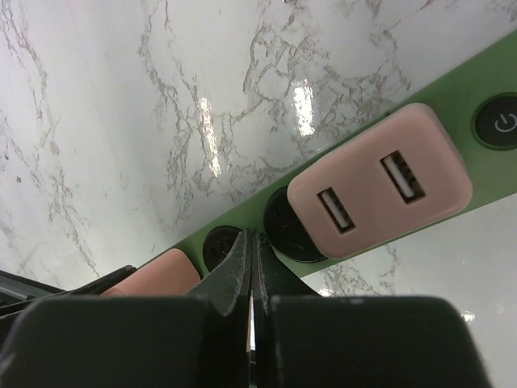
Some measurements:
1. Is the larger pink USB charger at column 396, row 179 less than 0.72 in in width? Yes or no?
no
2. As seen in the frame, should the larger pink USB charger be carried up or down to reach the power button?
up
3. which way does the power button need to move to get to the larger pink USB charger? left or right?
left
